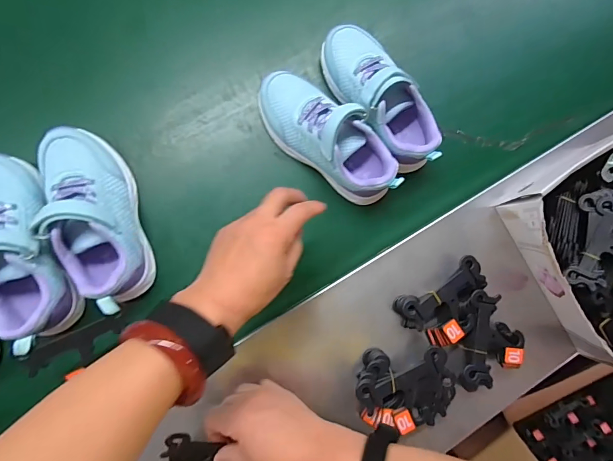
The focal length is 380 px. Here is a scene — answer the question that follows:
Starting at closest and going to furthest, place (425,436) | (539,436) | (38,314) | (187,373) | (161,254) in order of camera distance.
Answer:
(187,373), (38,314), (161,254), (425,436), (539,436)

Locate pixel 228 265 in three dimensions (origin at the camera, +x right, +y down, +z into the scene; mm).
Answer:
(-59, 27, 305)

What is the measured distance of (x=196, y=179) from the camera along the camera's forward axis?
47.2 centimetres

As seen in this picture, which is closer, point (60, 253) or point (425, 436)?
point (60, 253)

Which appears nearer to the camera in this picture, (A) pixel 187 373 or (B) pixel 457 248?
(A) pixel 187 373

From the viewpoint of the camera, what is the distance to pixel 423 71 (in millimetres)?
501

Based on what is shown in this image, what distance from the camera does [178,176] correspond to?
18.47 inches

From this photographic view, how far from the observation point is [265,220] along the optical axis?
0.319m

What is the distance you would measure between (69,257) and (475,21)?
573 millimetres

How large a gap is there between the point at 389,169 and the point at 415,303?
0.497 feet

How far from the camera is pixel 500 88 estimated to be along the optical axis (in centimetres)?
50.5

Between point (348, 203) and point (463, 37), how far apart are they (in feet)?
0.938

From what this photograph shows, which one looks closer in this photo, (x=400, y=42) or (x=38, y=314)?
(x=38, y=314)

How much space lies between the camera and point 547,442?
826 mm

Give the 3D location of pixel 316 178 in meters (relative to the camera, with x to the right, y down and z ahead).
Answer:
(0.014, -0.065, 0.472)

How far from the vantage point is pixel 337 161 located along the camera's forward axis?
415 millimetres

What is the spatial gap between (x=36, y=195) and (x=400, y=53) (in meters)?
0.457

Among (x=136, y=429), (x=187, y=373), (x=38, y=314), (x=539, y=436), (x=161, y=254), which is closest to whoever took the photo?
(x=136, y=429)

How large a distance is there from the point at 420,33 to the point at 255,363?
48.3cm

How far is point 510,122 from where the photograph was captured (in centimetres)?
49.5

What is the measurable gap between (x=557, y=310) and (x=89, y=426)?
47.7 centimetres

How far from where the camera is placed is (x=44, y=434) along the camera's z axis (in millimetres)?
214

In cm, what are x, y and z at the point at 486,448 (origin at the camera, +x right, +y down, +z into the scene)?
(40.4, 48.6, 81.7)
